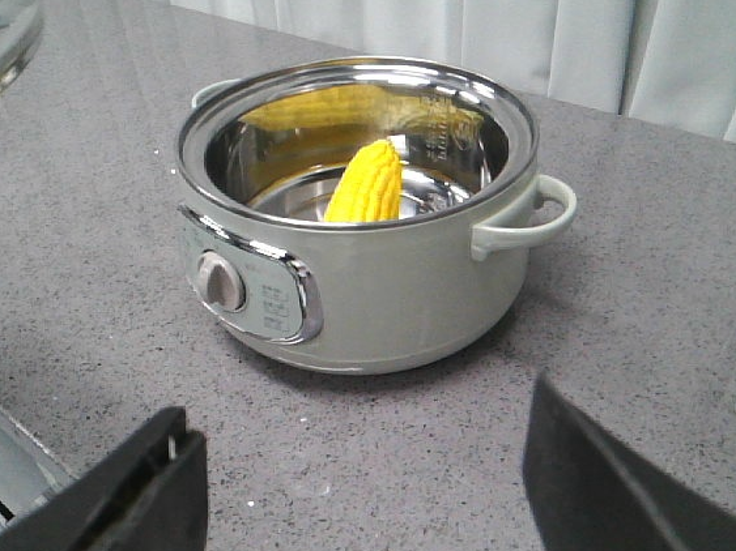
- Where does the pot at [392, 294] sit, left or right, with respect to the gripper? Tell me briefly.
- Right for the pot at [392, 294].
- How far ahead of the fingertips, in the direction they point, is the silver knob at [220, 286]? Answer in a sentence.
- That'd be 25.9 cm.
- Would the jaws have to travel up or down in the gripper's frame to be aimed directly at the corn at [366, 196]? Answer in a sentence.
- It's down in the gripper's frame.
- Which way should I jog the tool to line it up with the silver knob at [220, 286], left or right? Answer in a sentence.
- I'd say left.
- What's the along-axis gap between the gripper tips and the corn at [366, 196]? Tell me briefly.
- About 32.9 cm.
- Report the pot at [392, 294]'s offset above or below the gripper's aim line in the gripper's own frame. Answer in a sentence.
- It's 7.0 cm down.
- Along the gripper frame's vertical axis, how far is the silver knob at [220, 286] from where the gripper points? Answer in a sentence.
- Move the gripper 7.2 cm down.
